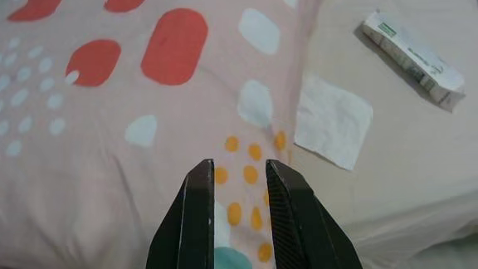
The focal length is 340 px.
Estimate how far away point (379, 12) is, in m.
0.477
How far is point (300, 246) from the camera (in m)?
0.074
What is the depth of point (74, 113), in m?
0.258
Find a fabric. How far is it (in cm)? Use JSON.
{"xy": [143, 56], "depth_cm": 27.6}
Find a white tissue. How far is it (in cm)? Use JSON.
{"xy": [334, 117], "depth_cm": 40.9}
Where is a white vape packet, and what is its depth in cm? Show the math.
Pixel: (441, 81)
Edge pixels: (371, 13), (460, 100)
Size in the image = √((460 − 371)² + (100 − 13)²) = 124 px
Real size ≈ 16.2 cm
Distance = focal length × real size ÷ size in the image = 340 × 16.2 ÷ 124 = 44.4 cm
